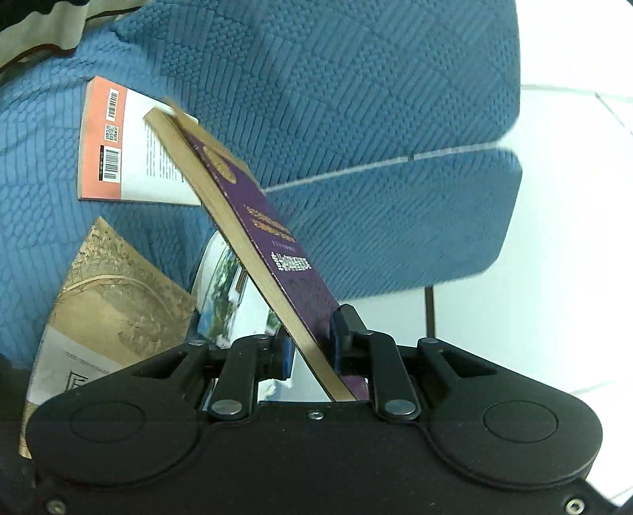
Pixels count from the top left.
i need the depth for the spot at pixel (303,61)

33.8 cm

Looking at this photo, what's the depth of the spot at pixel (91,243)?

24.7 cm

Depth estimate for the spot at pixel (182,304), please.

37.6 cm

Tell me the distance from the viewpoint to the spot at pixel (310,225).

51.1 cm

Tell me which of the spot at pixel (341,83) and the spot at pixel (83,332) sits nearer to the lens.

the spot at pixel (83,332)

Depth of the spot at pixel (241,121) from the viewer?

41.7 cm

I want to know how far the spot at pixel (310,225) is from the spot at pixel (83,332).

39.0 cm

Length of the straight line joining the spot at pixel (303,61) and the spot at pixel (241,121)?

13.7 cm

